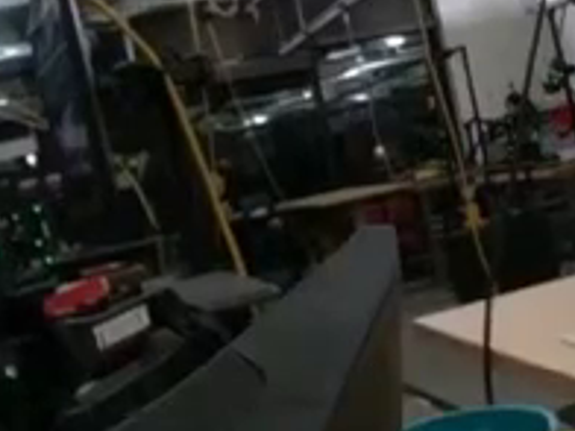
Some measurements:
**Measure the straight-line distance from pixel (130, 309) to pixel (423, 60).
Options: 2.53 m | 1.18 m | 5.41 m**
5.41 m

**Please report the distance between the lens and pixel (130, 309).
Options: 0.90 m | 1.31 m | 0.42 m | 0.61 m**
0.90 m

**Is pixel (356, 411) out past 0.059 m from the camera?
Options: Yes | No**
Yes

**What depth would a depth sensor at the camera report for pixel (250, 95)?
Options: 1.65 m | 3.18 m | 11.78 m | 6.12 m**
6.12 m

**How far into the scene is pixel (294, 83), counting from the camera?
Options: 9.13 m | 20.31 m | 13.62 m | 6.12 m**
6.12 m

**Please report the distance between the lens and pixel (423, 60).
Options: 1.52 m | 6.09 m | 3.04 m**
6.09 m

